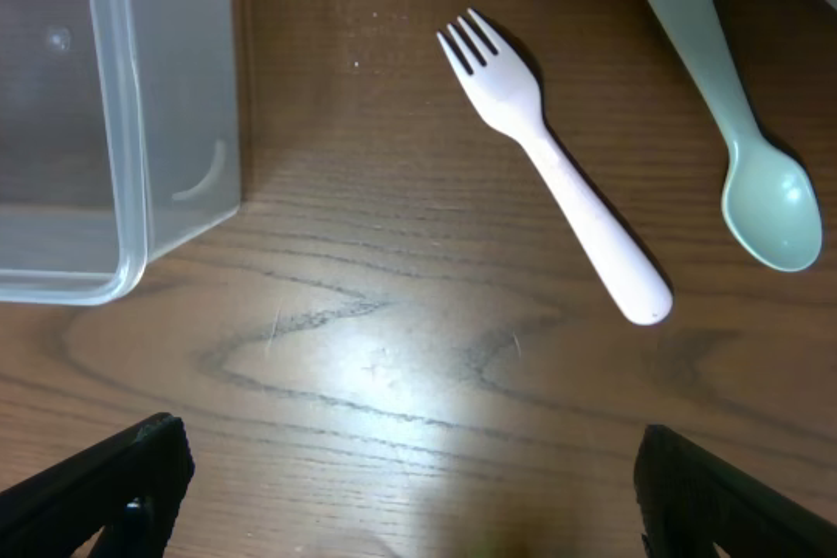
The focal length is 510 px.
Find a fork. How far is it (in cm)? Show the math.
Location: (496, 78)
Edge pixels: (467, 41), (665, 315)
Size in the image = sqrt((665 - 467)**2 + (315 - 41)**2) = 338 px
True size ~ 14.8 cm
Depth = focal length * true size / size in the image = 510 * 14.8 / 338 = 22.3 cm
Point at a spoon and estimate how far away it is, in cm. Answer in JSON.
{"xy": [772, 217], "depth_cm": 20.5}
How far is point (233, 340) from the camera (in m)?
0.268
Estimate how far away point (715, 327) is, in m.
0.230
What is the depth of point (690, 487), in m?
0.077
